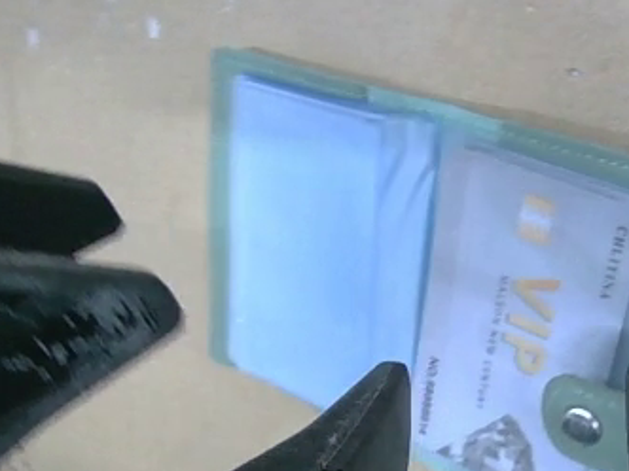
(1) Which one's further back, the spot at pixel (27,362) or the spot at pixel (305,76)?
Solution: The spot at pixel (305,76)
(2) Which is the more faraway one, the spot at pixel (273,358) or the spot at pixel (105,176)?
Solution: The spot at pixel (105,176)
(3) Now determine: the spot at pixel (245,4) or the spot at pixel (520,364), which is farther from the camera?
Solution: The spot at pixel (245,4)
